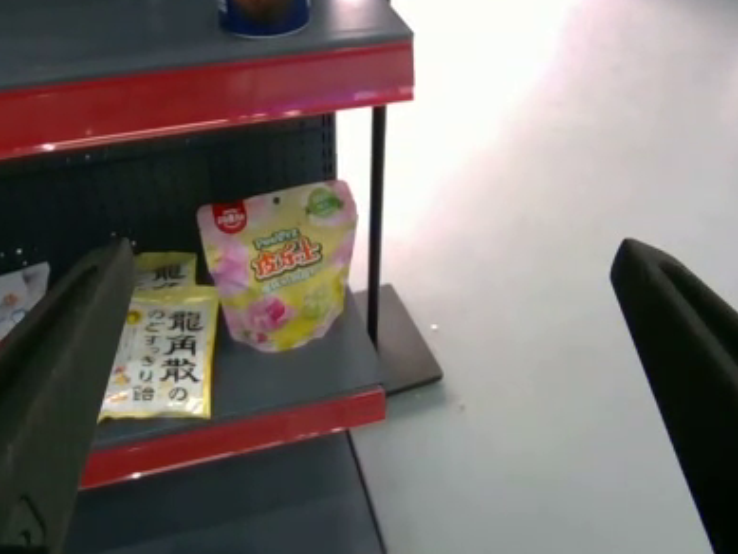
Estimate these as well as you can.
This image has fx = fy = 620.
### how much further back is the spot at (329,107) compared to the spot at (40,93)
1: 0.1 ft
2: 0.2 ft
2: 0.2 ft

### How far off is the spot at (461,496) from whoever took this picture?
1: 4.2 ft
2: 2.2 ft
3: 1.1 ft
1: 4.2 ft

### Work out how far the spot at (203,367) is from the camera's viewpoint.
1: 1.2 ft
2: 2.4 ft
2: 2.4 ft

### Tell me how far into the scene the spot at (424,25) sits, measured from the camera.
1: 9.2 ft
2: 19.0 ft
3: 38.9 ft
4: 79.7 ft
1: 9.2 ft

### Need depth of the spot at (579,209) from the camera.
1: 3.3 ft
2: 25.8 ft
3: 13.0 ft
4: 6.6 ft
4: 6.6 ft

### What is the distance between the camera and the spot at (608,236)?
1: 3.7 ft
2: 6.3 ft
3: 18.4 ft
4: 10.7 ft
2: 6.3 ft

